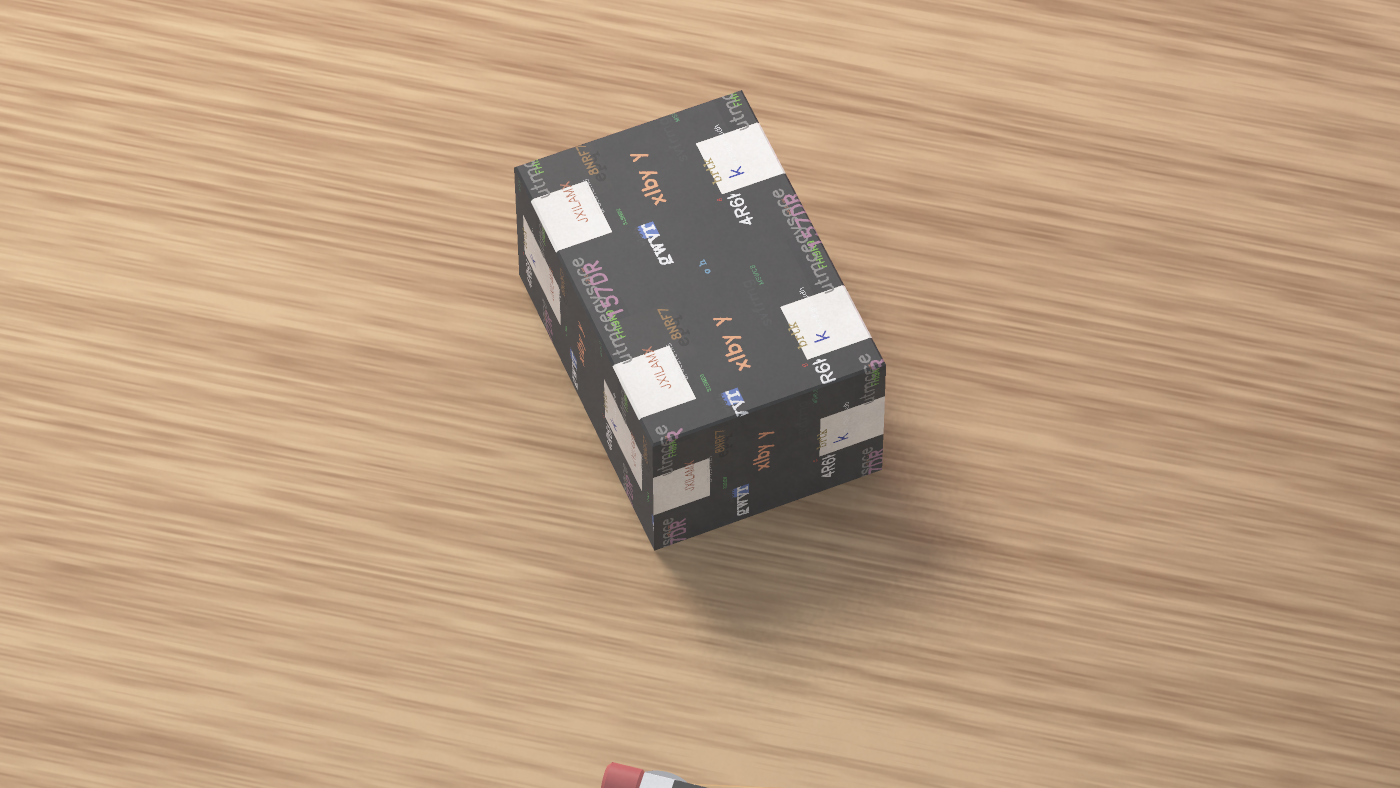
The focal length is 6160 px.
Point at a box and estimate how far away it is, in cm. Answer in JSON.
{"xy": [700, 319], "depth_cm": 194.4}
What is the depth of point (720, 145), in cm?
198.2
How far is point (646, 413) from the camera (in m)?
1.925
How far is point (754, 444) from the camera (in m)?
1.942
